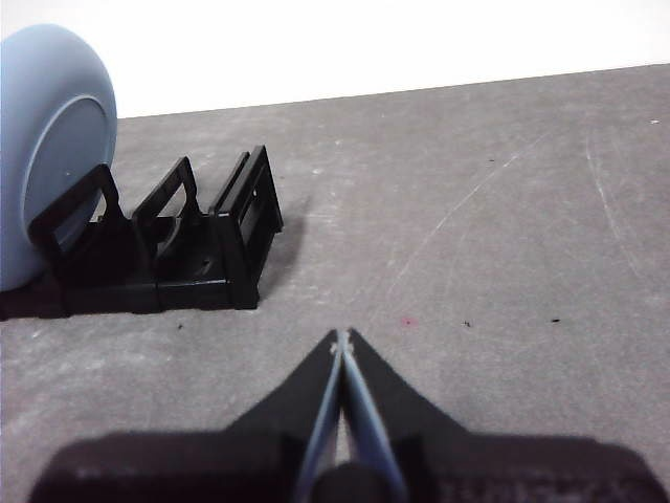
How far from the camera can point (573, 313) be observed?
0.295 meters

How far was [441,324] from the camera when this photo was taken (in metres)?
0.303

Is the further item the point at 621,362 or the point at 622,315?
the point at 622,315

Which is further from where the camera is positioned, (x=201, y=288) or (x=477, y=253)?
(x=477, y=253)

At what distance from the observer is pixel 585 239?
35.7cm

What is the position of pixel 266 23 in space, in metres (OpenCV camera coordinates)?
(-0.115, -0.338, 0.707)

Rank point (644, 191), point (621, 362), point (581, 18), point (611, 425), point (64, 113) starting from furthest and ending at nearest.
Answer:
1. point (581, 18)
2. point (644, 191)
3. point (64, 113)
4. point (621, 362)
5. point (611, 425)

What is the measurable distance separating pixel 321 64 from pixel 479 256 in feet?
1.631

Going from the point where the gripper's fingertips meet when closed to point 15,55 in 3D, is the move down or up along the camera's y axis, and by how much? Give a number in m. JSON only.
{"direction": "up", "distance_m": 0.143}

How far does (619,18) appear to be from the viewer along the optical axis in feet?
2.187

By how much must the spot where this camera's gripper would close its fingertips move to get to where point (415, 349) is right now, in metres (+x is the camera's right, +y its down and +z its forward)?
(0.043, 0.031, 0.164)

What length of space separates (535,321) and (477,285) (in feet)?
0.155

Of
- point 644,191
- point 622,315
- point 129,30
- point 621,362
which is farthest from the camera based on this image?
point 129,30

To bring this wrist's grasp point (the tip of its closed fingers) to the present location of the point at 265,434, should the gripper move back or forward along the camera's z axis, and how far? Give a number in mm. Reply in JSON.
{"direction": "back", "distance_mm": 66}

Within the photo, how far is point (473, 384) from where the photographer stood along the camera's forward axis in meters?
0.261

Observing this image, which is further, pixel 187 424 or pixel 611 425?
pixel 187 424

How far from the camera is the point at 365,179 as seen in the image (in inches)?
19.37

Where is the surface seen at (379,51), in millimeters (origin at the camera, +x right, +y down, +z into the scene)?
(55, -301, 718)

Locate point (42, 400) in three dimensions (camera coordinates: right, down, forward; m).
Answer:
(-0.184, 0.092, 0.289)

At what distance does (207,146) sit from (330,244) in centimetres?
32.1

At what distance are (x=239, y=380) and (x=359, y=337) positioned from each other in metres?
0.181

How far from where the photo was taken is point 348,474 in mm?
146

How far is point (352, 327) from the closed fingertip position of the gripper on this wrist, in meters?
0.189

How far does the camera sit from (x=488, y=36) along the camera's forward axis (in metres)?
0.695

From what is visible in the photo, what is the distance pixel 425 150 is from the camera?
536mm

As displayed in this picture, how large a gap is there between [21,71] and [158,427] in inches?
8.66

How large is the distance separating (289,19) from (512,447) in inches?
29.45
